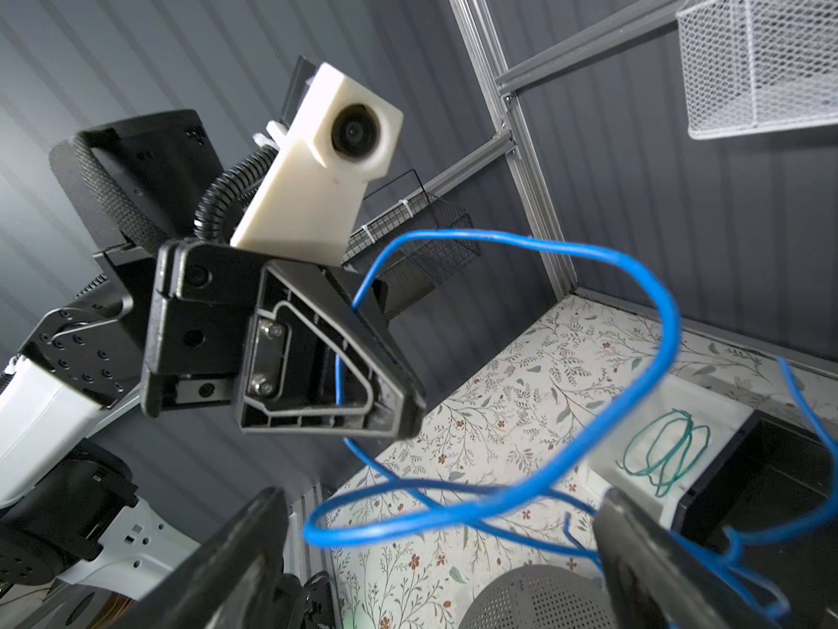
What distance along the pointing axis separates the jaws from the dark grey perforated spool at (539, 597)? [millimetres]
138 millimetres more.
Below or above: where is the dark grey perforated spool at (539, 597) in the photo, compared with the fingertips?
In the photo, the dark grey perforated spool at (539, 597) is below the fingertips.
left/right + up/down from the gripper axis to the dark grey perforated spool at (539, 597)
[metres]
To center the dark grey perforated spool at (539, 597) on the tool axis, the gripper moves 0.104 metres to the right and 0.332 metres down.
